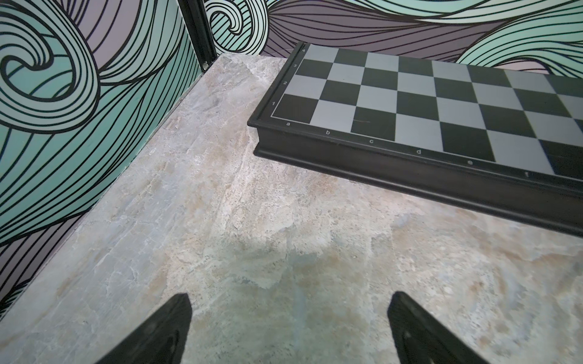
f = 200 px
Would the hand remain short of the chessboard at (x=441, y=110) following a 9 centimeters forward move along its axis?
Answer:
Yes
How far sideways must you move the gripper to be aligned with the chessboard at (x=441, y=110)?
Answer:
Roughly 15.8 centimeters right for the chessboard at (x=441, y=110).
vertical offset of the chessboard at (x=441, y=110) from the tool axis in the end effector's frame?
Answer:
Move the gripper 5.8 centimeters up.
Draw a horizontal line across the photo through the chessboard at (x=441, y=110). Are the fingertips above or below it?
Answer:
The fingertips appear below the chessboard at (x=441, y=110) in the photo.
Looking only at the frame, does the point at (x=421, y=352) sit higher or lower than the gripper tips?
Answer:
In the frame, the point at (x=421, y=352) appears lower than the gripper tips.
